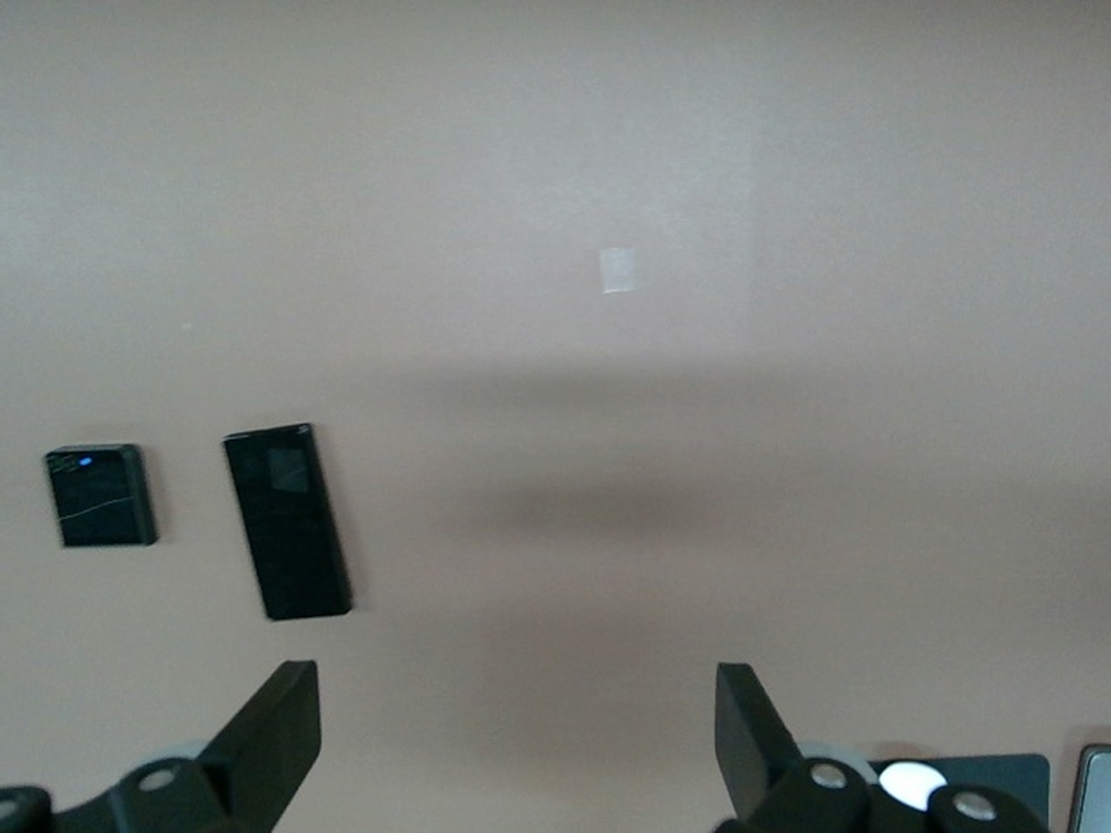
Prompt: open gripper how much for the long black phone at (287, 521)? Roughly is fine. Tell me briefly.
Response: roughly 3 in

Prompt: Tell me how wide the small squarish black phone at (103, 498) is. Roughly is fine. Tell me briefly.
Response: My estimate is 3 in.

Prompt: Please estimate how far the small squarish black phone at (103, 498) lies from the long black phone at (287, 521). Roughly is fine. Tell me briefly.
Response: Straight line: 6 in.

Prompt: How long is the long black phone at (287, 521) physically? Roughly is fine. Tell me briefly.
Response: Around 6 in long.

